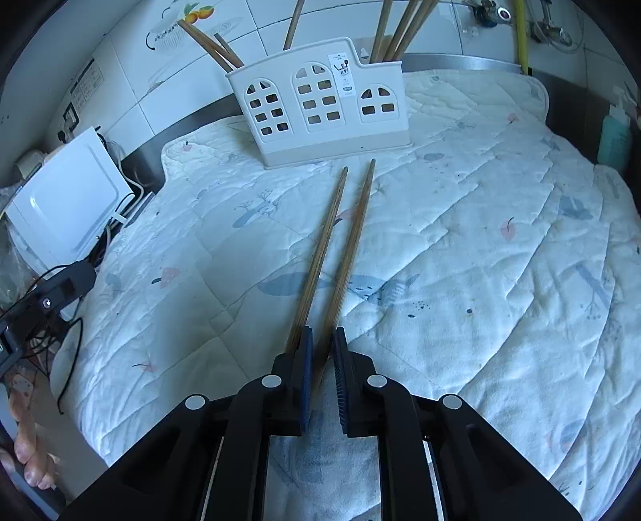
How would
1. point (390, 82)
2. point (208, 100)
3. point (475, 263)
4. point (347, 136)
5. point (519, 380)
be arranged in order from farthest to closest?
point (208, 100)
point (347, 136)
point (390, 82)
point (475, 263)
point (519, 380)

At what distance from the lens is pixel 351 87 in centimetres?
20.5

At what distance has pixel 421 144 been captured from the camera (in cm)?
25.2

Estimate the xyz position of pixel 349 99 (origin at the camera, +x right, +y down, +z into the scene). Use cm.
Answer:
(3.3, -18.5, 21.6)

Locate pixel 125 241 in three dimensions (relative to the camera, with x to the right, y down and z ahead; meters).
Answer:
(-0.319, -0.052, 0.313)

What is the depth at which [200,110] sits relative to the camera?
0.370 meters

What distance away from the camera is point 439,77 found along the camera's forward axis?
260mm

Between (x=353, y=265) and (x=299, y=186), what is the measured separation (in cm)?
12.7

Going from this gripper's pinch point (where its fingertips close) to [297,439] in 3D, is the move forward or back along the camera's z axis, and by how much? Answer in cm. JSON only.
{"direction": "back", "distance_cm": 3.2}

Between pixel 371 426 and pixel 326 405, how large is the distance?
4.7 cm

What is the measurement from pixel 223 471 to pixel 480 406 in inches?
4.19

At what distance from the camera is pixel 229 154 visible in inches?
16.01

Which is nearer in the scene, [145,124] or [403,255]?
[403,255]

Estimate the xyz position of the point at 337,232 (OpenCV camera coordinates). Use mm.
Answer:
(13, -30, 182)

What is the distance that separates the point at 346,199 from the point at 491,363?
16.8 cm

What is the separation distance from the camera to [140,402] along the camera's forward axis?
12.7cm

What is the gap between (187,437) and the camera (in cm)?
5.0

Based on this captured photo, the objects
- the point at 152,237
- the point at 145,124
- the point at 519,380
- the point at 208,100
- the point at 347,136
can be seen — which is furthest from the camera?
the point at 145,124

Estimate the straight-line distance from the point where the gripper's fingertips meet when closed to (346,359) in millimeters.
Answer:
37

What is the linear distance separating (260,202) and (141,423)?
230mm

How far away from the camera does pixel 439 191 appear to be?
0.185 m

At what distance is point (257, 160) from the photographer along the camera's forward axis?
337 mm

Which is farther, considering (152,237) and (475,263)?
(152,237)

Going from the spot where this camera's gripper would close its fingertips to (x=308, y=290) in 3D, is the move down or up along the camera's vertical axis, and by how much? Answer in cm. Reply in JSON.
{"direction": "up", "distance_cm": 2.6}

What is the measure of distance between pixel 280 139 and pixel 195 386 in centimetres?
27.2

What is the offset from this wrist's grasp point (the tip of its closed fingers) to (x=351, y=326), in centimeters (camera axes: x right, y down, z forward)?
(1.7, -0.7, 0.3)
